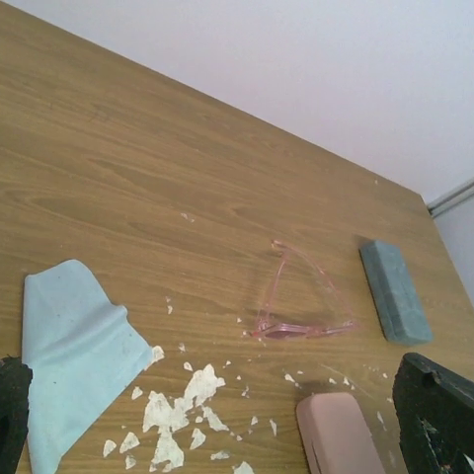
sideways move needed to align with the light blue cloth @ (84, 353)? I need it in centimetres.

left: 10.3 centimetres

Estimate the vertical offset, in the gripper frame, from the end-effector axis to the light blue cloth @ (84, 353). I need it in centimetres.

down: 14.7 centimetres

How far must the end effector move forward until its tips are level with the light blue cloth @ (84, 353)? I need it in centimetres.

17.5 centimetres

